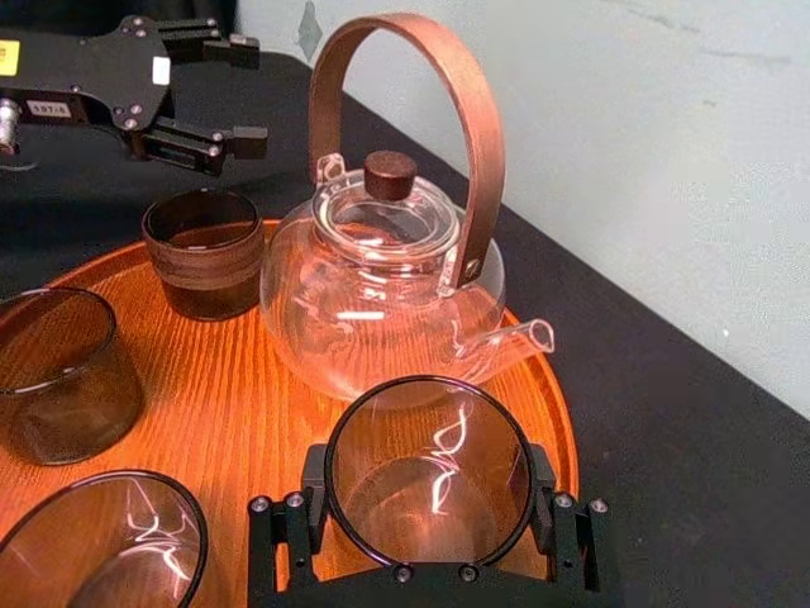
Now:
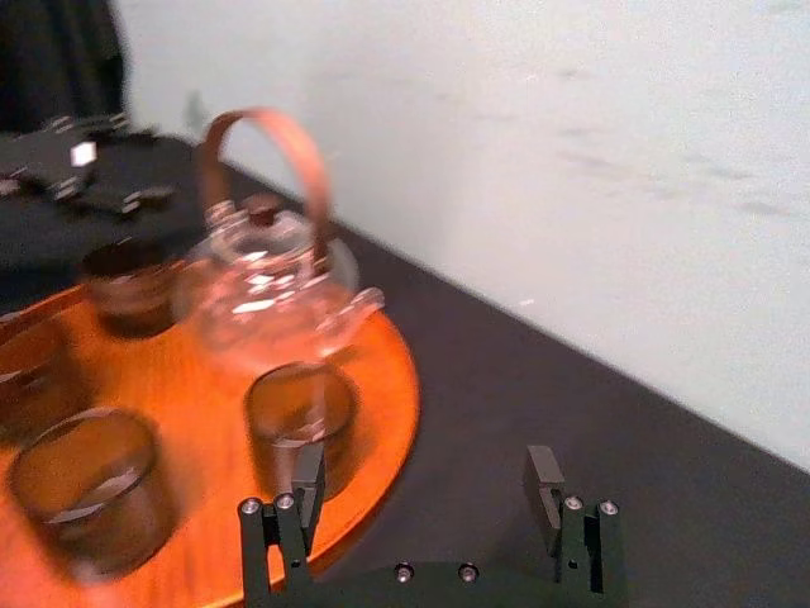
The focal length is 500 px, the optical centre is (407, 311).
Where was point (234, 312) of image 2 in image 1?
[336, 316]
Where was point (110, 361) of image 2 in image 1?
[176, 344]
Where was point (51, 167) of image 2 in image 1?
[115, 88]
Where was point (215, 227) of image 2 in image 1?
[322, 188]
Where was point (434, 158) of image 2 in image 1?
[625, 111]
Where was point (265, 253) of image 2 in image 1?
[386, 240]
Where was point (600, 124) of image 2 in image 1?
out of view
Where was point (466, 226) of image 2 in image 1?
[654, 211]
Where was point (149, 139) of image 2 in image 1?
[248, 56]
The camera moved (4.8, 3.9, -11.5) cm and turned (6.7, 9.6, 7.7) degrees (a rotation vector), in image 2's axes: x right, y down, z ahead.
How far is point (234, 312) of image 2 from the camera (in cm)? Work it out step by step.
In image 1: (336, 316)
Lens distortion: small
Without the rotation = (336, 316) rotated by (-6.7, -9.6, -7.7) degrees = (252, 392)
Disparity in y = 392 - 312 = 80 px
Pixels from centre = 392 - 311 = 81 px
Depth = (focal length · move down - pixels from centre · move ahead) / disparity = (500 · 3.9 - 81 · (-11.5)) / 80 = (1950 - (-931.5)) / 80 = 2881.5 / 80 = 36.0 cm
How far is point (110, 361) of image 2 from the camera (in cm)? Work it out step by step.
In image 1: (176, 344)
Lens distortion: small
Without the rotation = (176, 344) rotated by (-6.7, -9.6, -7.7) degrees = (71, 451)
Disparity in y = 451 - 361 = 90 px
Pixels from centre = 451 - 311 = 140 px
Depth = (focal length · move down - pixels from centre · move ahead) / disparity = (500 · 3.9 - 140 · (-11.5)) / 90 = (1950 - (-1610)) / 90 = 3560 / 90 = 39.6 cm
